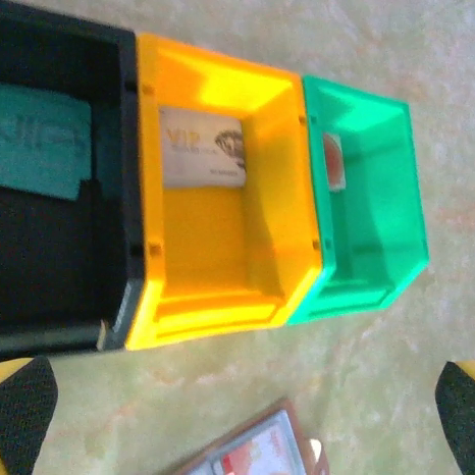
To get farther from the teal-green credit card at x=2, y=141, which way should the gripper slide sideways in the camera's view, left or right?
right
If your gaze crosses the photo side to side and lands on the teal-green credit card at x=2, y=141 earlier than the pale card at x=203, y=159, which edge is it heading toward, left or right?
right
